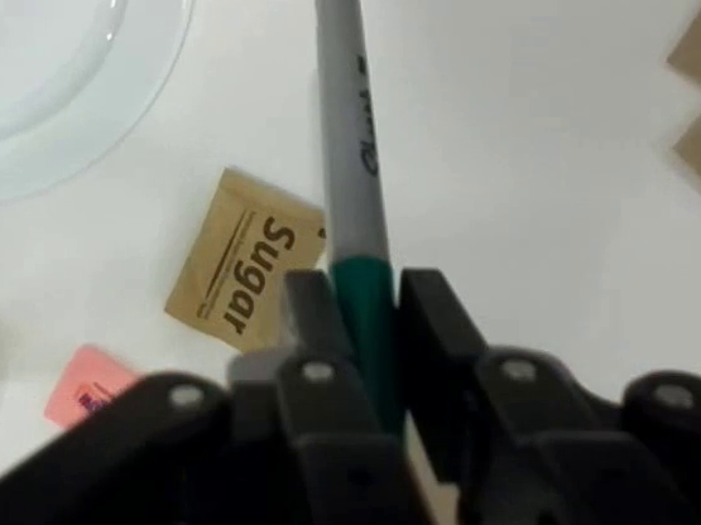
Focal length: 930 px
(1) Is the gap between the camera and the surface at (287, 73) smaller than 7 in? Return a boolean.
Solution: False
(2) Need depth of the pen at (354, 152) from the camera. I need it in inches. Roughly is fine.
Solution: 7 in
(3) How far off is the surface at (255, 389) from whoever took this picture in inches? Roughly is fine.
Solution: 5 in
(4) What's the distance from my viewpoint to the surface at (29, 158) in inches? Roughly is fine.
Solution: 14 in
(5) Measure the surface at (29, 158) to the pen at (354, 152), straight line. I need it in inches. Roughly is fine.
Solution: 8 in
(6) What depth would a depth sensor at the camera report for the surface at (591, 270) in inches? Roughly is fine.
Solution: 15 in
(7) In three-dimensional space, how far apart are the surface at (591, 270) and the surface at (620, 138) in inches? Roughly is fine.
Solution: 2 in
(8) More than 6 in between the camera and the surface at (308, 250)? Return a boolean.
Solution: True
